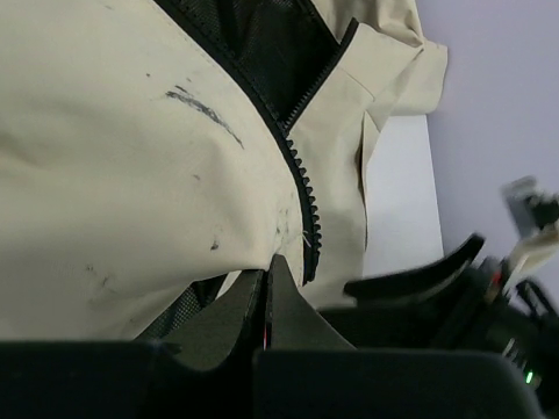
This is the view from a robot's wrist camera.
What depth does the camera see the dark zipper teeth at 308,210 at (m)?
Around 0.150m.
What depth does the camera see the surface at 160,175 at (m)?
Around 0.132m.
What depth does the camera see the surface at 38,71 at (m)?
Around 0.127m.
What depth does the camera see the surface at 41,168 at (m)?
Around 0.131m.
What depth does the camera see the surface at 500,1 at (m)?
Around 0.696m.
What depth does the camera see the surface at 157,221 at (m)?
Around 0.131m.
